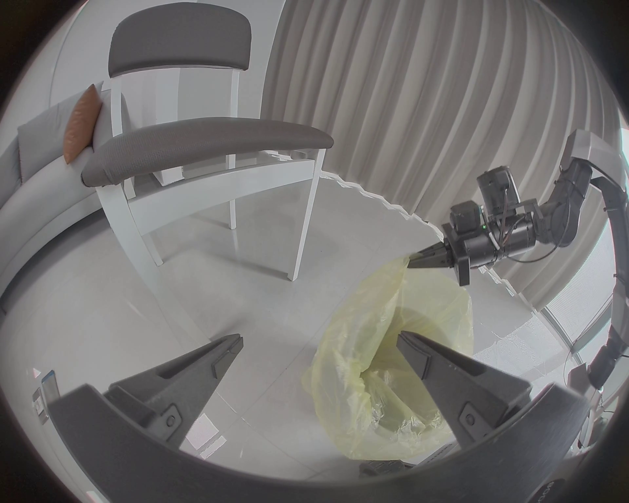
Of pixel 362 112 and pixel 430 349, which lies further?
pixel 362 112

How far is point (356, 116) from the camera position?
112.9 cm

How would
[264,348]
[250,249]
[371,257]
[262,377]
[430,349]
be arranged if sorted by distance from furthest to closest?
[371,257] > [250,249] > [264,348] > [262,377] > [430,349]

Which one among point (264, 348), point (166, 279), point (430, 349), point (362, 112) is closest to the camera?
point (430, 349)

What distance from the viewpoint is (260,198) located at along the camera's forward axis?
95.0 cm

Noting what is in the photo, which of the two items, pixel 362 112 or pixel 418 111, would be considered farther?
pixel 362 112

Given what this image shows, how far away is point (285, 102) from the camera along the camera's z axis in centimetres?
134.1

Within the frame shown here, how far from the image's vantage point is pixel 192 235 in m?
0.61

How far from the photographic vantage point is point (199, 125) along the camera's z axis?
0.13 m

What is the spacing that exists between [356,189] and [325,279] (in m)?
1.09

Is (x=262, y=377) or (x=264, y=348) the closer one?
(x=262, y=377)

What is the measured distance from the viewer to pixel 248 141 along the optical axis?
0.17m

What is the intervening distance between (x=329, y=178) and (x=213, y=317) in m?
1.44

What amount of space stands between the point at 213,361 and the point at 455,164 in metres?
1.48

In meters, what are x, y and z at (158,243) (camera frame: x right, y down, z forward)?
(-0.639, -0.037, 0.538)

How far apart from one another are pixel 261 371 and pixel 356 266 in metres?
0.52

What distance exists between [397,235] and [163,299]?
3.777ft

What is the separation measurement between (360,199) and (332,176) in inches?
16.81

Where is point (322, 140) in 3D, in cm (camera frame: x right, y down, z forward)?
(1.4, -20.1, 26.9)

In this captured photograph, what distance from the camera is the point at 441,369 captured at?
0.169 ft

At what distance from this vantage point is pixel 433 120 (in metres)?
0.82

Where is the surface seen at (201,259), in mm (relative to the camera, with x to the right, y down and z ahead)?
(-409, 27, 545)

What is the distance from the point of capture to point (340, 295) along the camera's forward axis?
0.57 meters
